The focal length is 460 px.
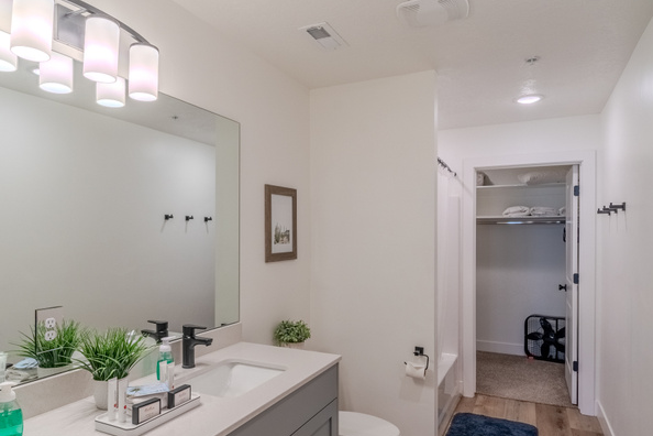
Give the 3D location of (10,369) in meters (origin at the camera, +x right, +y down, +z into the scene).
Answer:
(-0.92, 0.44, 1.22)

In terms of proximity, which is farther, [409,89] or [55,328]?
[409,89]

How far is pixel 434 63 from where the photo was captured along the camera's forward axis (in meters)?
2.71

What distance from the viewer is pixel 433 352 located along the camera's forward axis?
8.94 feet

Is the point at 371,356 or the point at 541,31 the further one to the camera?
the point at 371,356

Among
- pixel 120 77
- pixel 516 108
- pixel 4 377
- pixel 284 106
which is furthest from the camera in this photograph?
pixel 516 108

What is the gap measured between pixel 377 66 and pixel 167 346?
1.96 m

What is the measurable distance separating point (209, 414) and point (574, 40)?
243cm

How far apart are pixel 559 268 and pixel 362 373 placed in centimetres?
346

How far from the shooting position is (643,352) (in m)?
2.25

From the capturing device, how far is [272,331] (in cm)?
254

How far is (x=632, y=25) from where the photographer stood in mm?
2317

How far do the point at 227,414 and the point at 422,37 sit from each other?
6.40 ft

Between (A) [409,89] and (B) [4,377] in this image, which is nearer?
(B) [4,377]

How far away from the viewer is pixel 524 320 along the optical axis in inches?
214

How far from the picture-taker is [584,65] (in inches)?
110

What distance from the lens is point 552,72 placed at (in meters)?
2.89

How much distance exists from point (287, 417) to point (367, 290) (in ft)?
4.62

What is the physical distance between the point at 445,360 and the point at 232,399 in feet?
8.18

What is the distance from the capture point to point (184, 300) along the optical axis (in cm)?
193

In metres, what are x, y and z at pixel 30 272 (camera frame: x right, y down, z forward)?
(-0.91, 0.17, 1.31)

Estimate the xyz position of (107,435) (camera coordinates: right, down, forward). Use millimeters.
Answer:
(-594, 586, 1145)

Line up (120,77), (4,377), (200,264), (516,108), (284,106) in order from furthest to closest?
(516,108)
(284,106)
(200,264)
(120,77)
(4,377)
